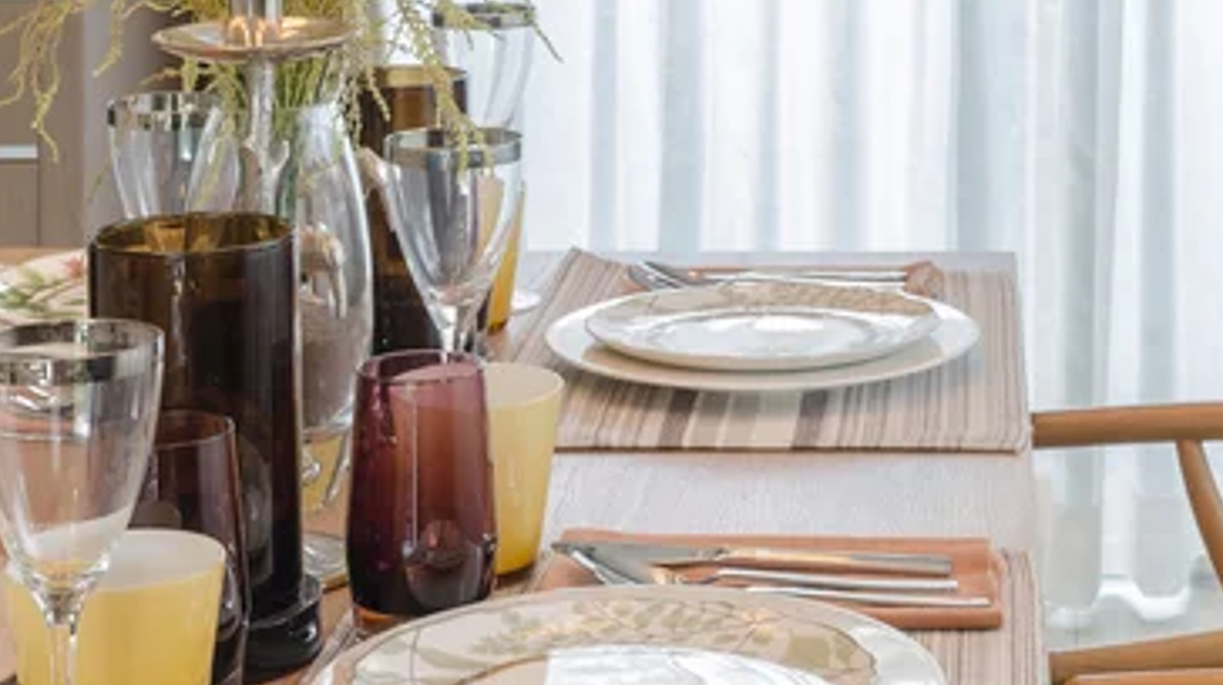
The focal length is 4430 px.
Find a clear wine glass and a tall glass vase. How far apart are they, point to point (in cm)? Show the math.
Clear wine glass: at (62, 542), depth ≈ 174.4 cm
Tall glass vase: at (327, 307), depth ≈ 228.4 cm
Gap in the image plane ≈ 13.1 cm
Depth gap = 228.4 - 174.4 = 54.0 cm
Total distance = sqrt(gap in the image plane^2 + depth gap^2) = sqrt(13.1^2 + 54.0^2) = 55.6 cm
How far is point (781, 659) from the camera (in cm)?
197.5
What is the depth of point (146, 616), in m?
1.845
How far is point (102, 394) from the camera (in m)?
1.730
